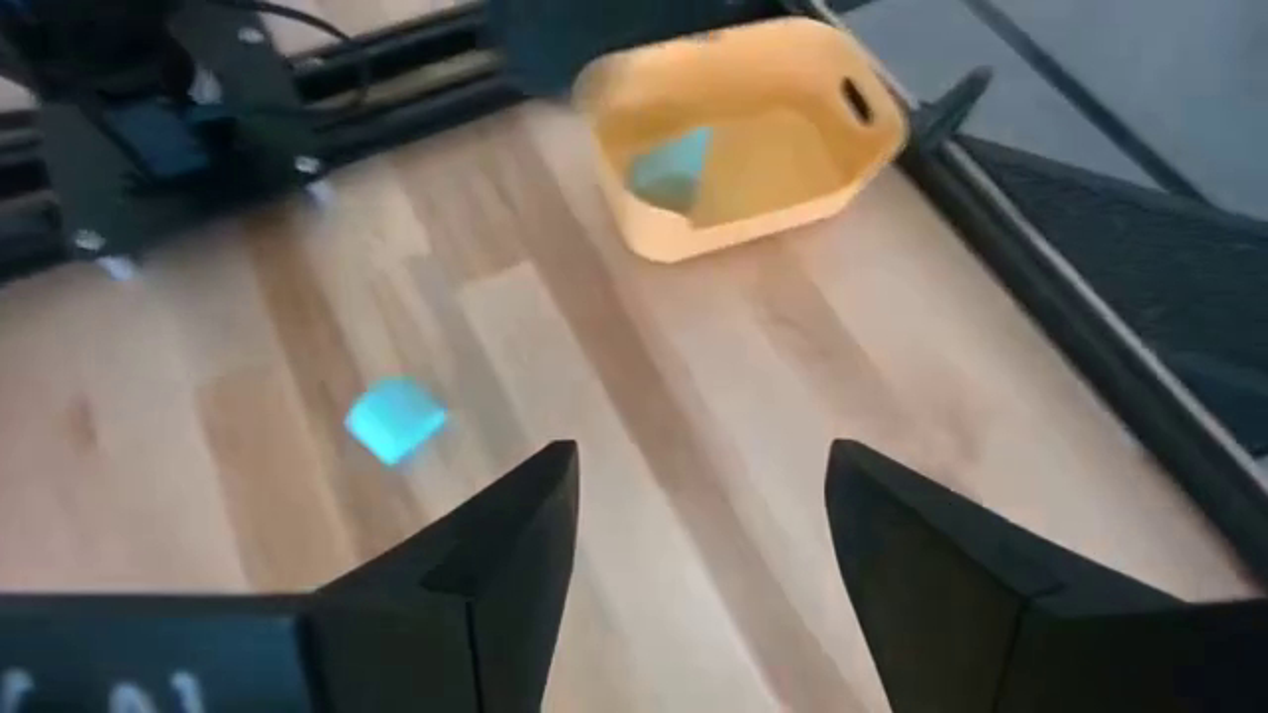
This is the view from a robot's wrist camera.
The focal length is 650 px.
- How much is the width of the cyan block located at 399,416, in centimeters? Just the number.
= 3.6
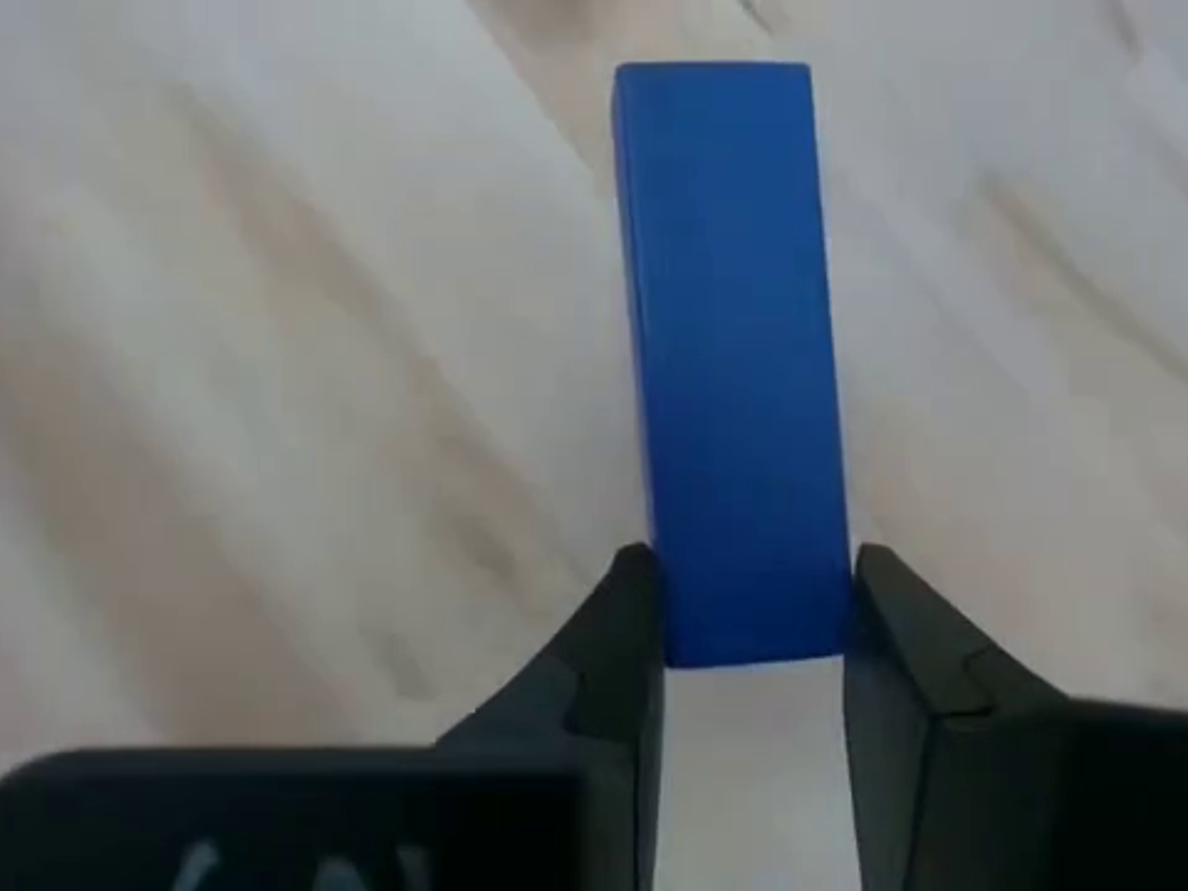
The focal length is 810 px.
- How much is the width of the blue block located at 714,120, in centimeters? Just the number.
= 2.2
